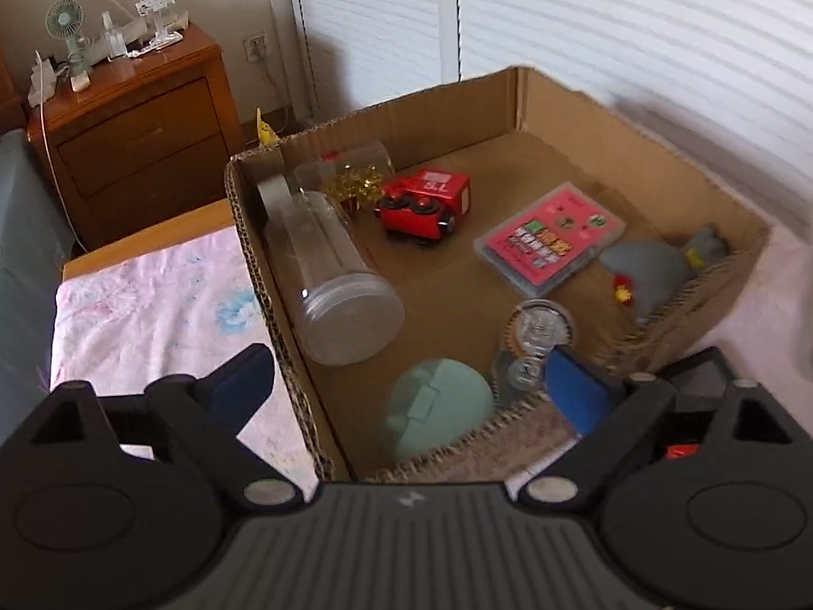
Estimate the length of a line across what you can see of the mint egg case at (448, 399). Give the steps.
Real span ≈ 5.3 cm
Opposite edges: (383, 421), (489, 386)
Span in pixels = √((489 - 383)² + (421 - 386)²) = 112 px
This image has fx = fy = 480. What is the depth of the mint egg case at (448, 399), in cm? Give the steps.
Distance = focal length × real span / span in pixels = 480 × 5.3 / 112 = 22.7 cm
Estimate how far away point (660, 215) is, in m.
0.293
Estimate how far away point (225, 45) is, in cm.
131.7
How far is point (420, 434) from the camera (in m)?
0.206
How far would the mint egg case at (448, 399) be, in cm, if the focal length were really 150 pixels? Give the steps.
Distance = focal length × real span / span in pixels = 150 × 5.3 / 112 = 7.1 cm
